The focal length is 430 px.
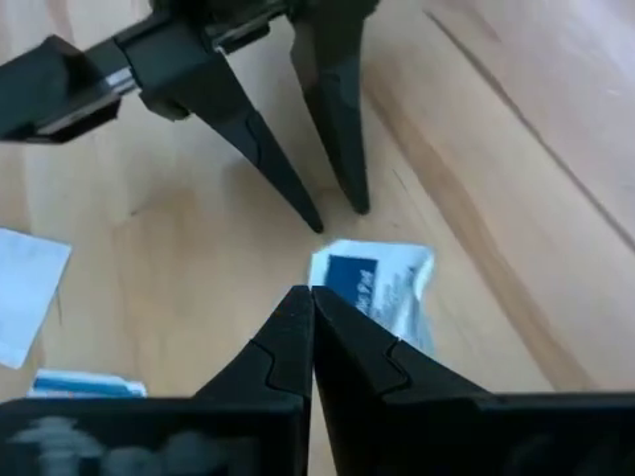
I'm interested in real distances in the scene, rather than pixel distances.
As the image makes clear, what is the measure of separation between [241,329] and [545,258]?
11.0 centimetres

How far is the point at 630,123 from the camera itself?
16.1cm

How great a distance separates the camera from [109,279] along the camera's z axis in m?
0.187

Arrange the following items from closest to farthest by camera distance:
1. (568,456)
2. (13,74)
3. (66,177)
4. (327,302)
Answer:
(568,456) < (327,302) < (13,74) < (66,177)

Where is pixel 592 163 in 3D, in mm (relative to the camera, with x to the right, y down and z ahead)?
(95, -26, 159)

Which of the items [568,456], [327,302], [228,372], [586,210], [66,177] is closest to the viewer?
[568,456]

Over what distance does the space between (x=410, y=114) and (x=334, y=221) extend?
2.20 inches

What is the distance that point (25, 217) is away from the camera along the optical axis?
21.3cm

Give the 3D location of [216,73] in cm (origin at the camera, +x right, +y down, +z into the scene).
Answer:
(-3.2, -5.2, 13.2)

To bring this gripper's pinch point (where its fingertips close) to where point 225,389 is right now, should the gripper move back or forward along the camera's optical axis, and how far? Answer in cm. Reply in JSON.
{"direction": "back", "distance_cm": 5.1}

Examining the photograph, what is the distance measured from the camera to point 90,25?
0.262m

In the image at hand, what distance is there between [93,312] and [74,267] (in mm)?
27

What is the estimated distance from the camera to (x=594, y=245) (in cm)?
14.9

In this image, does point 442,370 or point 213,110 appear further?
point 213,110

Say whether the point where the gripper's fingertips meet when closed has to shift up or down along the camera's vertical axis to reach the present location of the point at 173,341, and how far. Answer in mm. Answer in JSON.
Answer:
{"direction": "down", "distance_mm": 24}

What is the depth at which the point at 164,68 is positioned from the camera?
5.08 inches

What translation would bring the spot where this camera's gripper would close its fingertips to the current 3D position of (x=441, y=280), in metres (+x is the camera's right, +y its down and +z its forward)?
(0.042, -0.003, 0.046)

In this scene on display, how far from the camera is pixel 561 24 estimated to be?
7.17 inches

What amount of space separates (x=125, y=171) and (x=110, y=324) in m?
0.077

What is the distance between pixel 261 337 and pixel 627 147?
15.0 cm

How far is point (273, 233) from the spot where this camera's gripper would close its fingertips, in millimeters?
73

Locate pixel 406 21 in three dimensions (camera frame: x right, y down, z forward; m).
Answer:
(0.041, -0.099, 0.201)

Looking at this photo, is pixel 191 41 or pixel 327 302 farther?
pixel 191 41

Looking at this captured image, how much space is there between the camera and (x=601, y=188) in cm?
15.5

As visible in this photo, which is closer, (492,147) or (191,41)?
(191,41)

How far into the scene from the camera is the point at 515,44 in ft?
0.602

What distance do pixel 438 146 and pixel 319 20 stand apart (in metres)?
0.070
